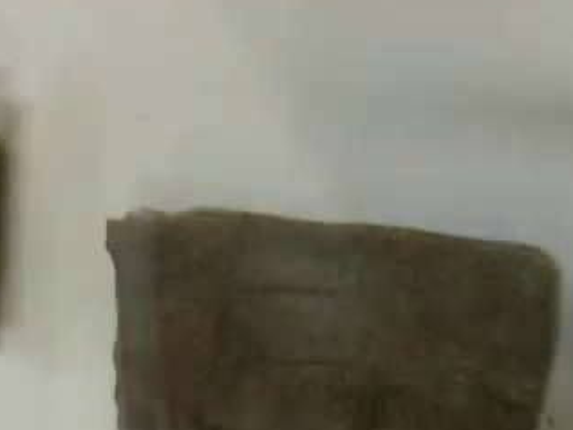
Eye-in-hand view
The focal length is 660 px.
Q1. please estimate depth for pixel <214, 284>
(in millimetres)
A1. 229 mm.

Q2. Pixel <470, 60> is how far from pixel <234, 100> in millimetres?
A2. 86 mm.

Q3. How much distance separates the camera from pixel <44, 136> in millimetres?
A3. 281 mm.

